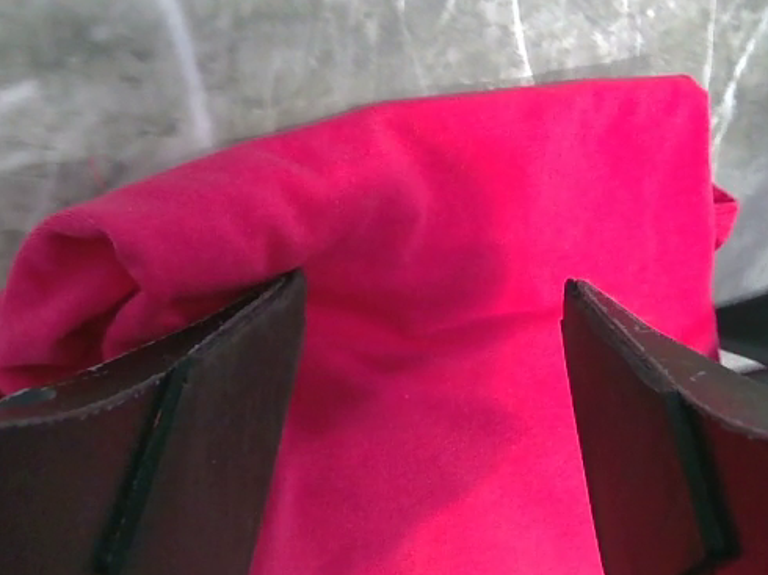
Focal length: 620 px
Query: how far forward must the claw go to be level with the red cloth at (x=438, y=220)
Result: 0.9 in
